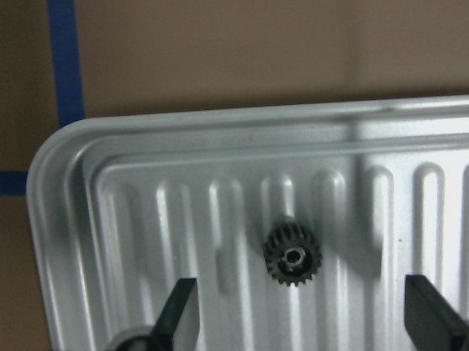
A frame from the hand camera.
Measured left/right from the fingertips, the bearing gear at pixel 292,257 sits 3 mm left.
Distance from the fingertips to the metal tray at pixel 52,200: 104 mm.
